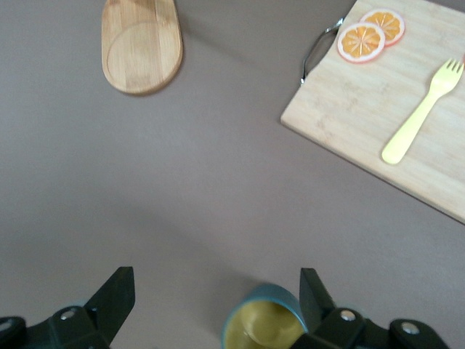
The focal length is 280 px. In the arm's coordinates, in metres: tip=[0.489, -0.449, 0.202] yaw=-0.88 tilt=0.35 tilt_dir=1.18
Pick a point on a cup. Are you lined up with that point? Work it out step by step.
Cup: at (275, 330)
Where the gripper would land: (255, 260)
Gap right in the image ≈ 0.025 m
Gap up in the image ≈ -0.064 m
Image right, in the arm's axes = (cos(yaw), sin(yaw)) = (cos(-0.88), sin(-0.88)) = (0.637, -0.771)
Image up, in the arm's axes = (-sin(yaw), cos(yaw)) = (0.771, 0.637)
Move = gap right × image right + gap up × image up = 0.025 × (0.637, -0.771) + (-0.064) × (0.771, 0.637) = (-0.033, -0.060) m
New position = tip + move = (0.489, -0.449) + (-0.033, -0.060) = (0.456, -0.509) m
Distance to move = √((-0.033)² + (-0.060)²) = 0.068 m
Lined up (within 0.02 m)? 0.068 ≥ 0.02, so no
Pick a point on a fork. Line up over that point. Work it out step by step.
Fork: at (446, 78)
Where the gripper would land: (255, 260)
Gap right in the image ≈ 0.244 m
Gap up in the image ≈ 0.214 m
Image right, in the arm's axes = (cos(yaw), sin(yaw)) = (cos(-0.88), sin(-0.88)) = (0.637, -0.771)
Image up, in the arm's axes = (-sin(yaw), cos(yaw)) = (0.771, 0.637)
Move = gap right × image right + gap up × image up = 0.244 × (0.637, -0.771) + 0.214 × (0.771, 0.637) = (0.320, -0.052) m
New position = tip + move = (0.489, -0.449) + (0.320, -0.052) = (0.809, -0.501) m
Distance to move = √(0.320² + (-0.052)²) = 0.324 m
Lined up before the move (within 0.02 m)? 0.324 ≥ 0.02, so no
